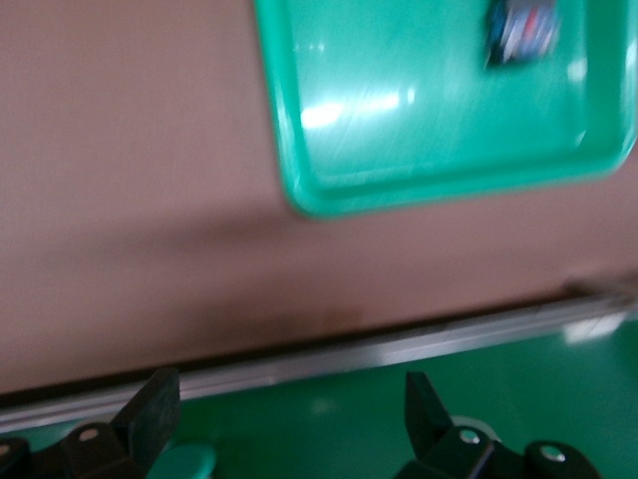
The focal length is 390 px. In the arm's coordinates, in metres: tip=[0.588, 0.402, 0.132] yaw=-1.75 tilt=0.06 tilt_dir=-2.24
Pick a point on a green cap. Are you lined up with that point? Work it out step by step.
Green cap: at (184, 464)
Spot straight below the gripper: (295, 293)
Error right in the picture ≈ -0.070 m
Error up in the picture ≈ -0.088 m
Picture right, in the arm's axes = (cos(yaw), sin(yaw)) = (cos(-1.75), sin(-1.75)) = (-0.178, -0.984)
Picture up, in the arm's axes = (-sin(yaw), cos(yaw)) = (0.984, -0.178)
Move = error right × picture right + error up × picture up = -0.070 × (-0.178, -0.984) + (-0.088) × (0.984, -0.178) = (-0.074, 0.085) m
Target = tip + move = (0.588, 0.402) + (-0.074, 0.085) = (0.514, 0.487) m
Length of the move = √((-0.074)² + 0.085²) = 0.113 m
Lined up (within 0.02 m)? 0.113 ≥ 0.02, so no
